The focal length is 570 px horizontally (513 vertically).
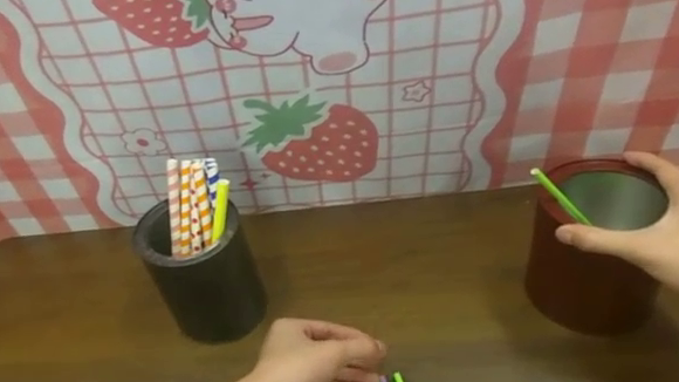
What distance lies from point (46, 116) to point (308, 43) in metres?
0.292

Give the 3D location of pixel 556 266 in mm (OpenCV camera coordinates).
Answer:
(188, 72, 557)

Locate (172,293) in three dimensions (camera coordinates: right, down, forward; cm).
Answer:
(-15.6, 10.6, 52.3)

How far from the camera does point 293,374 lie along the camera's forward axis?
424mm

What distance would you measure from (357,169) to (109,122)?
283 mm

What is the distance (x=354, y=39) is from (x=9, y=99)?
357 mm

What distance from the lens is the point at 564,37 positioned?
55.1 centimetres

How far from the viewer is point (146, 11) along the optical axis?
468mm

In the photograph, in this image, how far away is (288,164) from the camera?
2.100 feet

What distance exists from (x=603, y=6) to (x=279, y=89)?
11.64 inches

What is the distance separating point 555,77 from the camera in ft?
1.939

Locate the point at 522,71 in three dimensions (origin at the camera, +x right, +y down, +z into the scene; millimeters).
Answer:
(172, -128, 574)

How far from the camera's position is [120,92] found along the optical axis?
53.9 cm

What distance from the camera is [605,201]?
0.521 metres

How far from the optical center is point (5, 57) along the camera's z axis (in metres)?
0.491

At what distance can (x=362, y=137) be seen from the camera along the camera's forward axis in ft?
2.026
